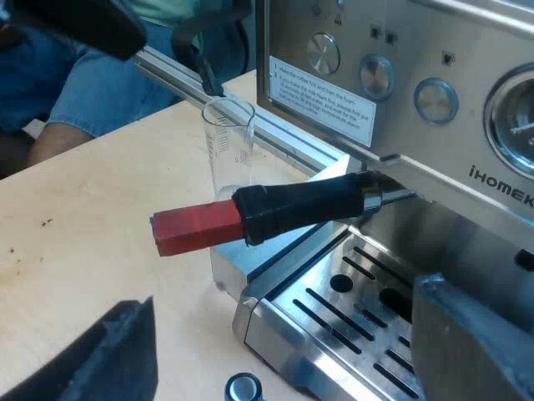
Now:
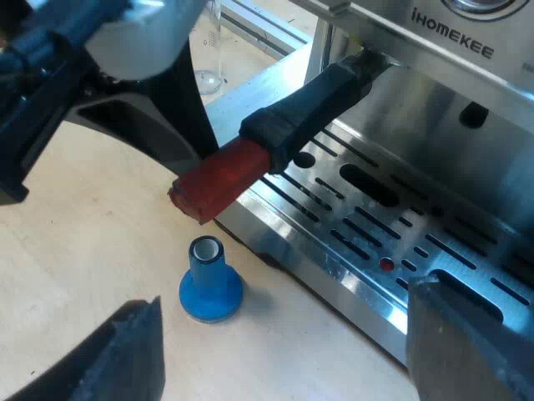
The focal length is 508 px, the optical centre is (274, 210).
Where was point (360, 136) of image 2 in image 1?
[396, 257]
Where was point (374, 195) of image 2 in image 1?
hidden
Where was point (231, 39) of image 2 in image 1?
[260, 154]
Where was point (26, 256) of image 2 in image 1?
hidden
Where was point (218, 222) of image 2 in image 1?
[250, 347]
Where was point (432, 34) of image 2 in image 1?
[492, 191]
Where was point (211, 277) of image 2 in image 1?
out of view
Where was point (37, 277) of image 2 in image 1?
out of view
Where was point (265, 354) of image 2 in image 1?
out of view
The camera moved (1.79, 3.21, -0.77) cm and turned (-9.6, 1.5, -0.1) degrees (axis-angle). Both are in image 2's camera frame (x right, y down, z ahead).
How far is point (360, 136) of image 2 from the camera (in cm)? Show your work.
Match in image 1: (396, 257)
Lens distortion: small
With the camera's turn undone = (396, 257) rotated by (9.6, -1.5, 0.1) degrees = (382, 172)
Disparity in y = 172 − 136 = 36 px
Pixels from centre = 172 − 210 = -38 px
Depth = (focal length × move down − pixels from centre × move ahead) ÷ disparity = (508 × 3.21 − (-38) × (-0.77)) ÷ 36 = (1630.68 − 29.26) ÷ 36 = 1601.42 ÷ 36 = 44.5 cm
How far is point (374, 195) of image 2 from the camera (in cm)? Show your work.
Match in image 1: hidden, so can't triangulate
Depth by eye ≈ 41.4 cm
